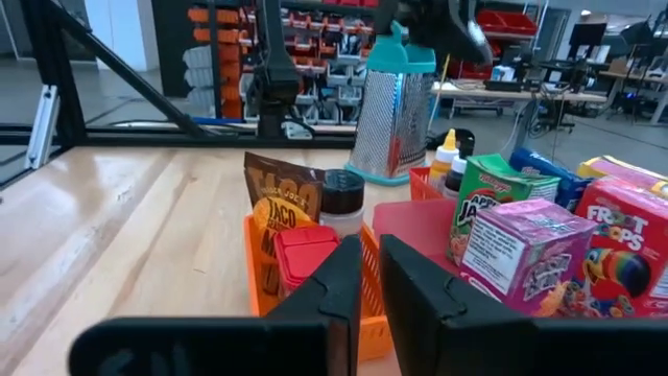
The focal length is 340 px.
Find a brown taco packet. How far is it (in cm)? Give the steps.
Pixel: (284, 184)
Edge pixels: (269, 294), (284, 162)
Size in the image = sqrt((284 - 269)^2 + (294 - 162)^2) = 133 px
True size: about 11.2 cm
Depth = focal length * true size / size in the image = 340 * 11.2 / 133 = 28.6 cm
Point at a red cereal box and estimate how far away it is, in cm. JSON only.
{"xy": [618, 287], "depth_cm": 26.6}
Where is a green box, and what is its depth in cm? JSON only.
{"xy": [495, 186], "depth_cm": 31.5}
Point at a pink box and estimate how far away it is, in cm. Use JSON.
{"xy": [529, 239], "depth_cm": 19.6}
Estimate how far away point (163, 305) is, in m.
0.291
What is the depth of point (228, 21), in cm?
239.8
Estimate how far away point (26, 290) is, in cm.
29.4
